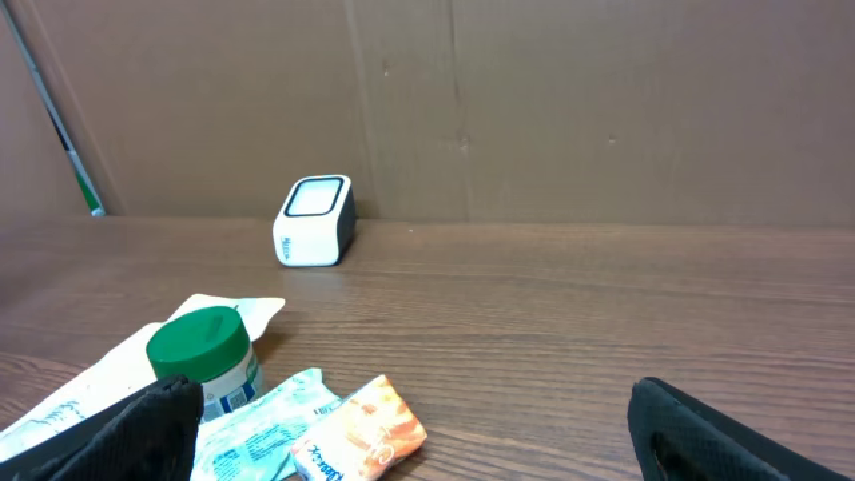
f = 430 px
Which side of the packet at (x=369, y=434), right or left in the camera view, faces away from the green-lidded jar at (x=201, y=346)?
(1) left
(2) right
=> 2
Counting pixel columns from the left edge, does the green-lidded jar at (x=201, y=346) come after the middle column?
(1) no
(2) yes
=> 1
If the items were numbered upward starting from the bottom of the picture, which of the packet at (x=369, y=434) or the green-lidded jar at (x=201, y=346) gets the smaller number?
(1) the packet
(2) the green-lidded jar
=> 1
